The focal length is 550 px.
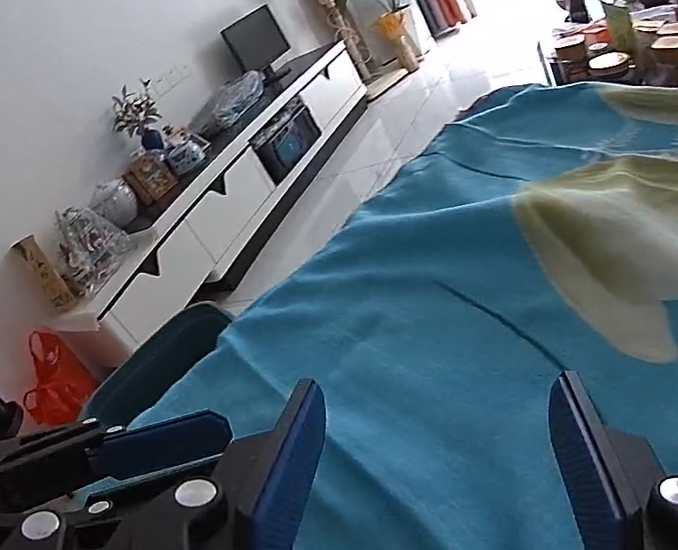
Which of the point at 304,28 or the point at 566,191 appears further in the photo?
the point at 304,28

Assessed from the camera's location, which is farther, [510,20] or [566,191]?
[510,20]

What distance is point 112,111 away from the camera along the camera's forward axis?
6.658 ft

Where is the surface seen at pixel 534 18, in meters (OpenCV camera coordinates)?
(1.163, -1.602, 2.954)

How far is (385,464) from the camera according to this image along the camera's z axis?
21.2cm

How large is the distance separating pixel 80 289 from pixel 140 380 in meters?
1.363

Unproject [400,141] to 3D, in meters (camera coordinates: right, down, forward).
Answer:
(0.270, -0.603, 2.408)

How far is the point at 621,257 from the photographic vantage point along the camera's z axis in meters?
0.221

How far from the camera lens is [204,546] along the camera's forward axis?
7.4cm

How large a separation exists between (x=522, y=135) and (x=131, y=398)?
1.509ft

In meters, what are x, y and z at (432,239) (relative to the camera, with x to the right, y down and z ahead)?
(0.053, -0.020, 0.307)

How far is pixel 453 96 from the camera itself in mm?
2556

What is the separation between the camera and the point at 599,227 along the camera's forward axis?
23.6cm

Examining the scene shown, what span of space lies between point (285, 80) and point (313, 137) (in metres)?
0.382

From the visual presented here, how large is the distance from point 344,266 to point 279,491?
0.252 m

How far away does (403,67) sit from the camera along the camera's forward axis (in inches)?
124.57

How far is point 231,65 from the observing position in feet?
8.568

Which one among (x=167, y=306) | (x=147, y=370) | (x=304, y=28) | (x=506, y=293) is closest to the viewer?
(x=506, y=293)

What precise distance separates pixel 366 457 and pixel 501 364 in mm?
70

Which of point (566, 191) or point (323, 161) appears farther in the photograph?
point (323, 161)

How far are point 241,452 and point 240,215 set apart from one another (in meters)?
2.059

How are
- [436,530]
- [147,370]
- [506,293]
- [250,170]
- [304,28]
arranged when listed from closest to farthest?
1. [436,530]
2. [506,293]
3. [147,370]
4. [250,170]
5. [304,28]

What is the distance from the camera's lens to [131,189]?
77.73 inches
